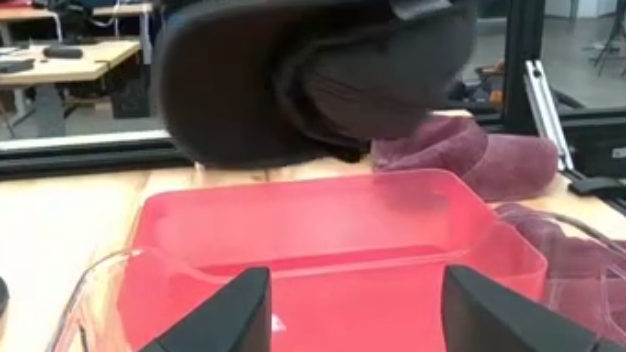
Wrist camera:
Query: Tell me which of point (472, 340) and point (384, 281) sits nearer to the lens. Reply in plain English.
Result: Going with point (472, 340).
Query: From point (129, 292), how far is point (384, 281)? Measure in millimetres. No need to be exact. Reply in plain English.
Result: Somewhere around 145mm.
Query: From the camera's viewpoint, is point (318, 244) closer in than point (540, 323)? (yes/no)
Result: No
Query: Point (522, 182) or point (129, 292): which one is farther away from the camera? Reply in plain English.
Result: It would be point (522, 182).
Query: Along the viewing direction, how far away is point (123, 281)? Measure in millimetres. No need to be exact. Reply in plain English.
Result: That's 339mm.
